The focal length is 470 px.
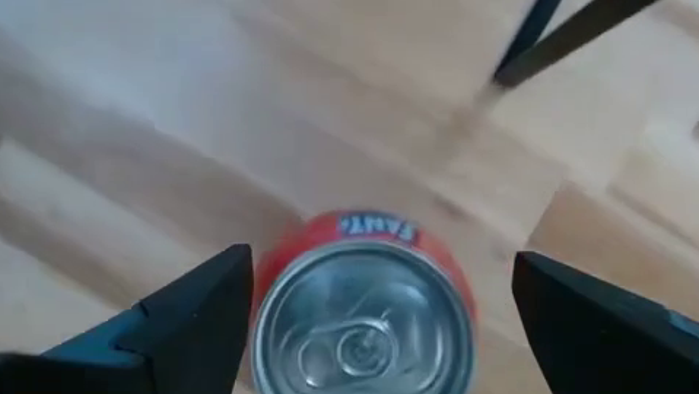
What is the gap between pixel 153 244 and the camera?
23.3 cm

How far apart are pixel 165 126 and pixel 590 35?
7.42 inches

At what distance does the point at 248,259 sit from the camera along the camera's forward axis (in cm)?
10.1

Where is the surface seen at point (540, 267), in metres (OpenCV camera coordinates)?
(0.039, 0.014, 0.096)

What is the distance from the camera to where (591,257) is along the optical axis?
0.778 ft

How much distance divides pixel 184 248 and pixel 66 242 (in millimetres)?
58

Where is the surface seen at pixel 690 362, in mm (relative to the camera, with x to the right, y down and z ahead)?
(44, 21, 61)

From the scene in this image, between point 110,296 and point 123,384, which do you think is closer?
point 123,384

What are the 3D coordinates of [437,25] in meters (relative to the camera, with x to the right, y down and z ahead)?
(0.044, -0.086, 0.234)

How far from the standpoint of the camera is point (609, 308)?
0.08m

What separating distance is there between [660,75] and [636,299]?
20.6cm

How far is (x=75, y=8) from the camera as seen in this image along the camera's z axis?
0.23 metres

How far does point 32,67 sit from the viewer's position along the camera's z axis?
0.23m

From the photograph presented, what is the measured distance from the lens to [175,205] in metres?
0.23

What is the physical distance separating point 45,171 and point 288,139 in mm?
121

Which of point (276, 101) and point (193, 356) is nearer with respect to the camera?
point (193, 356)

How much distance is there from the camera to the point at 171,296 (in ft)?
0.25

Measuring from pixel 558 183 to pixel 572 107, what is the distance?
1.53 inches

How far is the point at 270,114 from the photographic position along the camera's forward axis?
233 mm

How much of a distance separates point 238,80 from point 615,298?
0.645 feet
